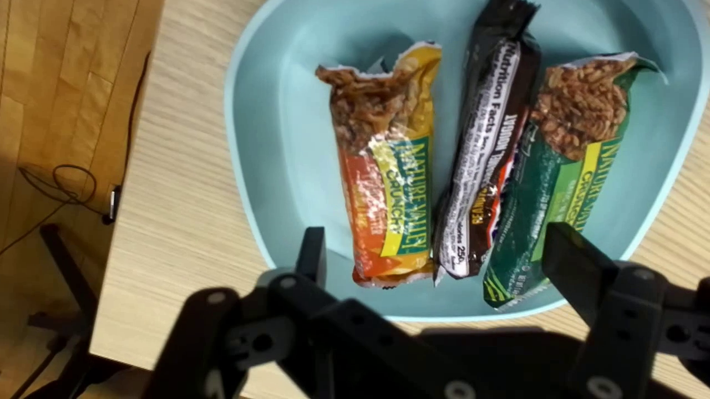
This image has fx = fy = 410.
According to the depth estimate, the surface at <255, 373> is 0.335 m from the camera.
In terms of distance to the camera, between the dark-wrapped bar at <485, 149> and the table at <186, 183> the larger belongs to the table.
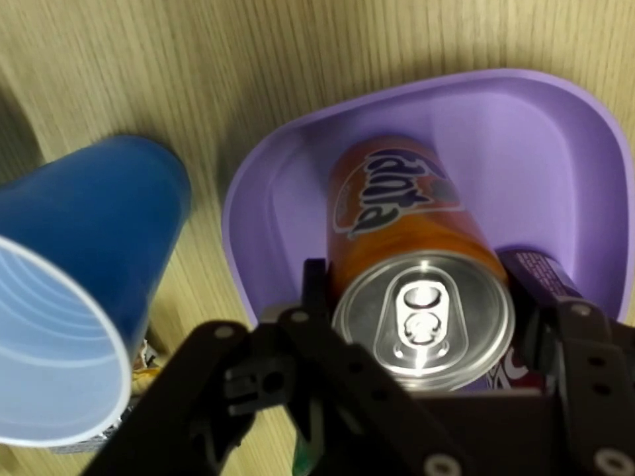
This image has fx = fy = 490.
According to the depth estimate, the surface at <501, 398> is 0.097 m from the camera.
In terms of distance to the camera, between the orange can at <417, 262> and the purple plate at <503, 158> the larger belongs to the purple plate.
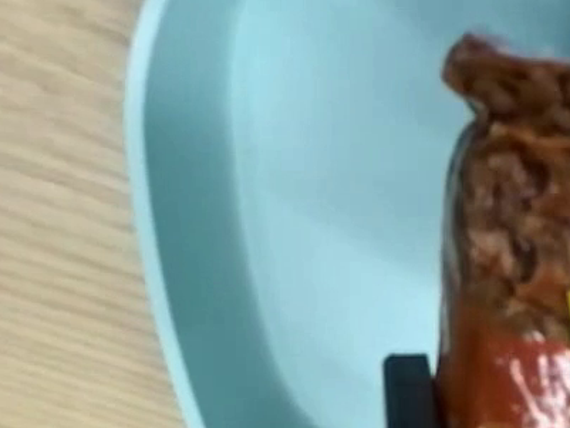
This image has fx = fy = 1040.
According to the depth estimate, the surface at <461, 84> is 0.138 m from the camera.
